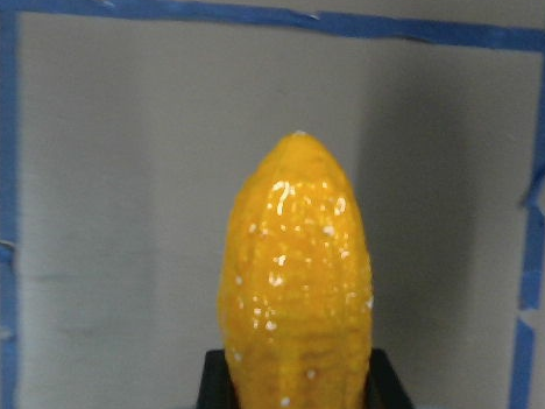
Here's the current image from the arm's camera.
Question: Camera-to-spot at pixel [252, 372] range? Reply in plain English.
Answer: The photo places the spot at pixel [252, 372] at a depth of 139mm.

Question: Distance of the spot at pixel [107, 40] from the lens? Reply in plain English.
Answer: From the viewpoint of this photo, the spot at pixel [107, 40] is 224mm away.

Question: depth of the spot at pixel [57, 92] relative to the spot at pixel [347, 254], how much more
Reply in plain English.
Answer: Compared with the spot at pixel [347, 254], the spot at pixel [57, 92] is farther from the lens by 83mm.

Question: Give an estimate of the distance between the spot at pixel [57, 92] and the spot at pixel [249, 396]. Reply in plain English.
Answer: The spot at pixel [57, 92] and the spot at pixel [249, 396] sit about 156mm from each other.

Question: Does the camera see the spot at pixel [114, 129] at a greater distance than the spot at pixel [249, 396]? Answer yes or no.
Answer: Yes

